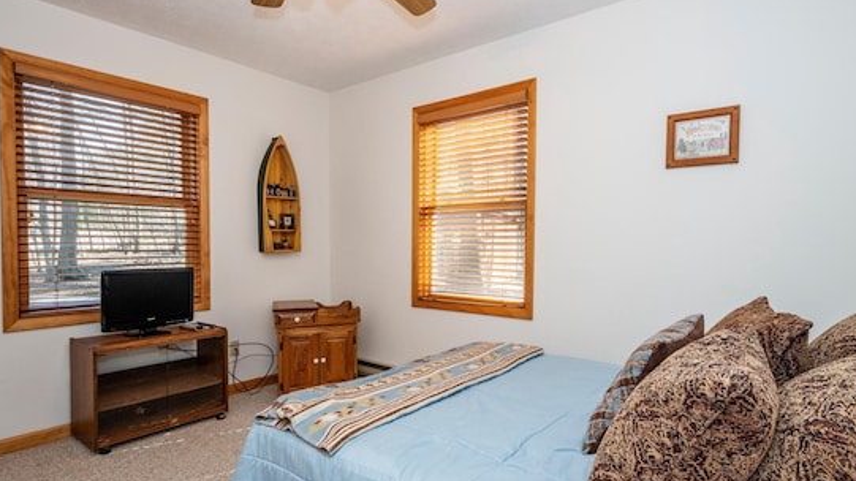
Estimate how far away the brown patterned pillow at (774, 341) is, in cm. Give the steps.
Edges: (729, 312), (805, 368)
Physical span ≈ 30.7 cm
Apparent span = √((805 − 729)² + (368 − 312)²) = 94 px
Focal length ≈ 450 px
Distance from the camera = focal length × physical span ÷ apparent span = 450 × 30.7 ÷ 94 = 147.0 cm
